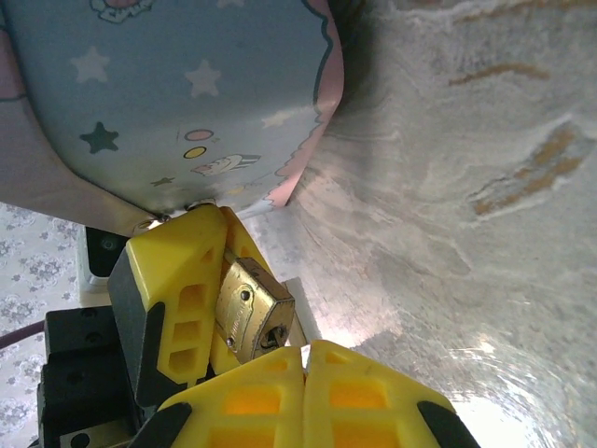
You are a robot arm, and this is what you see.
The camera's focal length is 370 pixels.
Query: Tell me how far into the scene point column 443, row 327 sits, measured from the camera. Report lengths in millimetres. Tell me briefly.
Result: The z-distance from the camera to point column 443, row 327 is 89 mm.
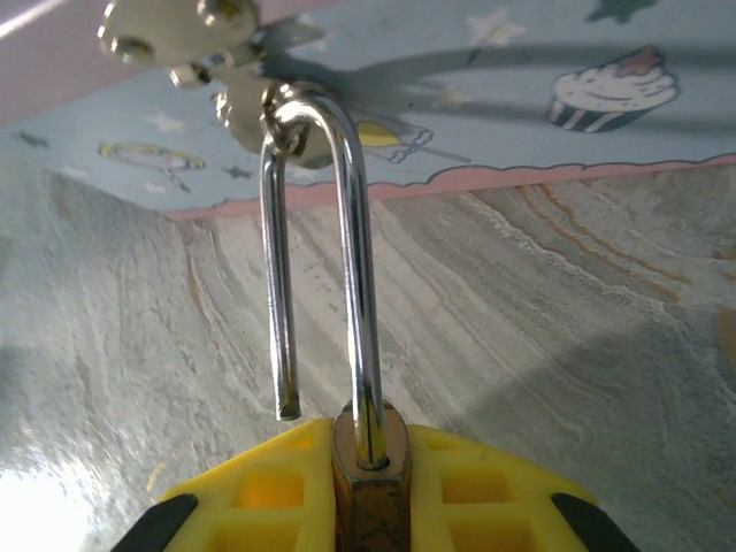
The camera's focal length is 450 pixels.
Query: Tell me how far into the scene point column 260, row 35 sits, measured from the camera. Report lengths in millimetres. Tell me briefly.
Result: The z-distance from the camera to point column 260, row 35 is 63 mm.
